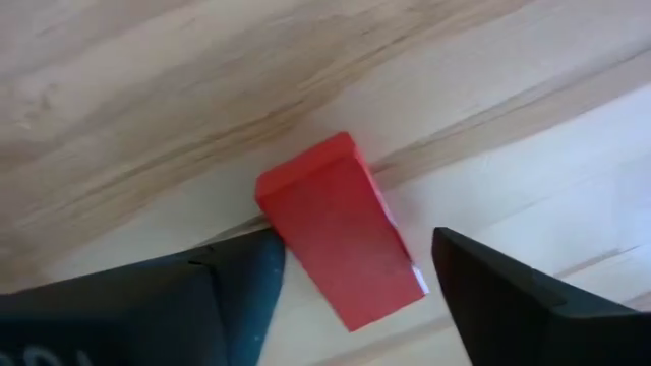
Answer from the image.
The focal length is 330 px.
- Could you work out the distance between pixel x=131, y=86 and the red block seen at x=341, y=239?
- about 6.9 cm
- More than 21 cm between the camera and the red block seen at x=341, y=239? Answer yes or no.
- no
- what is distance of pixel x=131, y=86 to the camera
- about 8.4 cm
